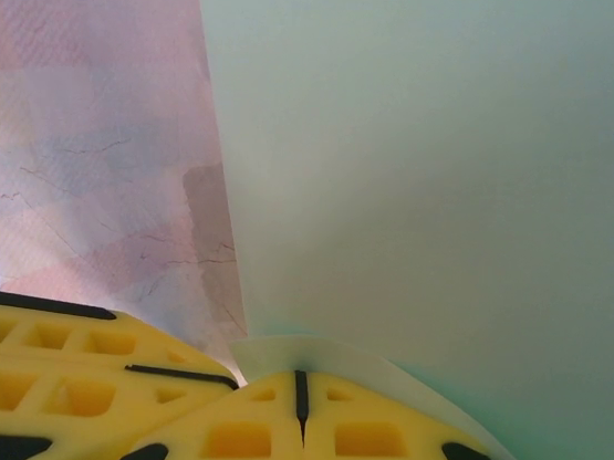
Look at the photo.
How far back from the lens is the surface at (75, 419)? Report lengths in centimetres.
6.7 centimeters

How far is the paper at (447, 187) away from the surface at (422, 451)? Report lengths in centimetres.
3.7 centimeters

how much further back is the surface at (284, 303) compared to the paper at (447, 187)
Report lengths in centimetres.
3.0 centimeters

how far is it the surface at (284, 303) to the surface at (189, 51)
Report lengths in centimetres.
5.3 centimeters

